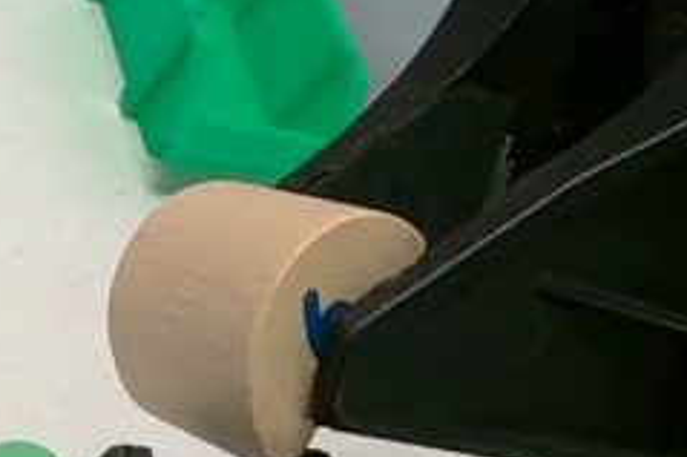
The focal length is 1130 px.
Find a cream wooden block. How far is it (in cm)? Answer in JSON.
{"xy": [222, 268], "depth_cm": 13.6}
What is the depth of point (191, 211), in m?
0.146
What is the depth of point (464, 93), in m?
0.186
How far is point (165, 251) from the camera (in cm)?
14.3
